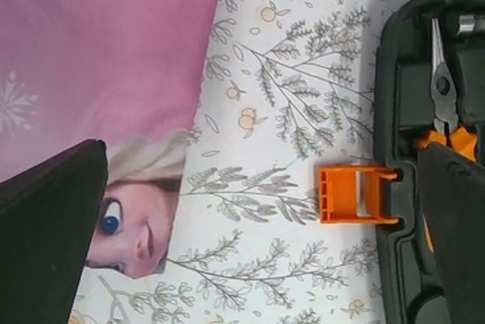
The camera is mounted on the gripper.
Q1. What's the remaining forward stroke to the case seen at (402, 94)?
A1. 119 millimetres

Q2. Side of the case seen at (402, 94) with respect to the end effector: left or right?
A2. right

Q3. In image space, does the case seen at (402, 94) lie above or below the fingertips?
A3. above

